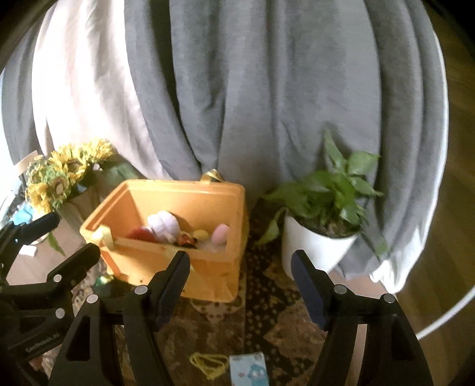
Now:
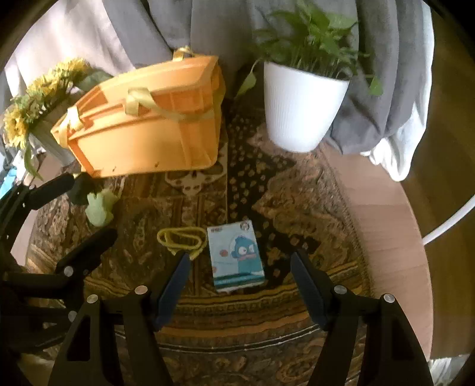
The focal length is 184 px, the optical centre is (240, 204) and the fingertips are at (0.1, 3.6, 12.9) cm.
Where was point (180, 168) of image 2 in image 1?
[206, 299]
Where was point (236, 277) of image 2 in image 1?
out of view
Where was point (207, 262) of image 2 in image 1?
[227, 378]
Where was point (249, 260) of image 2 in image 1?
[260, 379]
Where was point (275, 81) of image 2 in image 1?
[294, 233]
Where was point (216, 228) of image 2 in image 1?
[237, 357]
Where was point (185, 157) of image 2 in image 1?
[209, 289]
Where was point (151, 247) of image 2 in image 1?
[180, 359]
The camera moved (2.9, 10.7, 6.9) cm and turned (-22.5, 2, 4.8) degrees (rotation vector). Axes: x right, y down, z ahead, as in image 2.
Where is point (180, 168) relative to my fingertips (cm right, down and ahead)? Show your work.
Match in image 1: (206, 299)
Lens distortion: too large to triangulate
Depth by eye ≈ 27.3 cm
Right of the camera ≈ -9.3 cm
Down from the camera ≈ -5.6 cm
From the fingertips = (right, down, depth) − fingertips = (-9.3, -5.6, 27.3) − (0.1, 3.6, 12.9) = (-9.4, -9.2, 14.4) cm
Would closing now pinch that exact spot? no
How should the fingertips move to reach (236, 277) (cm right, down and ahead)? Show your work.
Match in image 1: out of view, so can't triangulate
Depth by eye ≈ 17.3 cm
Right of the camera ≈ -0.3 cm
Down from the camera ≈ 7.3 cm
From the fingertips = (right, down, depth) − fingertips = (-0.3, 7.3, 17.3) − (0.1, 3.6, 12.9) = (-0.4, 3.7, 4.4) cm
Would closing now pinch that exact spot? no
